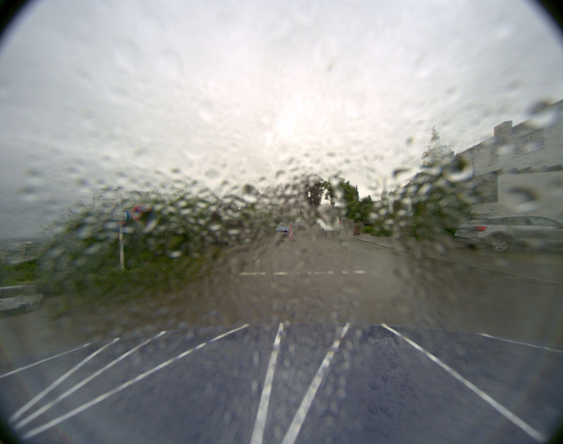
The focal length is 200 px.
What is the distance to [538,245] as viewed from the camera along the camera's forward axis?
24.1 feet

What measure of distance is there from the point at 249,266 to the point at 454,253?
28.4 ft

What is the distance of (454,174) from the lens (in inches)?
681

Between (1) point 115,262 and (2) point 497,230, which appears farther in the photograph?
(2) point 497,230

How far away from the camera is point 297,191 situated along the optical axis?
235 ft

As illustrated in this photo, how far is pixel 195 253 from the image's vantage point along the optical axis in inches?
310

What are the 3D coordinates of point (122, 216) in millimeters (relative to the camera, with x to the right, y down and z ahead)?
(-4397, -221, 5425)

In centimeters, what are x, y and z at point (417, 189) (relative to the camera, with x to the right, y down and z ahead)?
(1236, -315, 1815)

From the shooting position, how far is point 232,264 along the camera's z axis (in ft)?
24.7

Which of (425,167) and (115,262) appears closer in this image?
(115,262)

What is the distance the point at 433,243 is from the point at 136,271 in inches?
571

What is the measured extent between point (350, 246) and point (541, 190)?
11.5 meters

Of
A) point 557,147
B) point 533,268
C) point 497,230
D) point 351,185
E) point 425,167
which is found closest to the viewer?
point 533,268

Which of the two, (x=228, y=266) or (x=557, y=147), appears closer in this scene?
(x=228, y=266)

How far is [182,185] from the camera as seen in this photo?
648 cm

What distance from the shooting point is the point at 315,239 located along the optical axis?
16619mm

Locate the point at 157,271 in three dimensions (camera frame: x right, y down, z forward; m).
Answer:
(-3.62, 1.37, 5.70)

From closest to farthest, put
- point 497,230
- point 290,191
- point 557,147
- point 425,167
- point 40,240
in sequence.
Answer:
point 40,240
point 497,230
point 557,147
point 425,167
point 290,191

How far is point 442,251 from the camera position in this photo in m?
8.96

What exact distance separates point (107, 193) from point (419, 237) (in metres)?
15.6

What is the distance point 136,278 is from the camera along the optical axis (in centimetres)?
500

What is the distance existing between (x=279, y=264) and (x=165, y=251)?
4.43 metres

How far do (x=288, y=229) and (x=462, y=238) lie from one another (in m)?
11.5
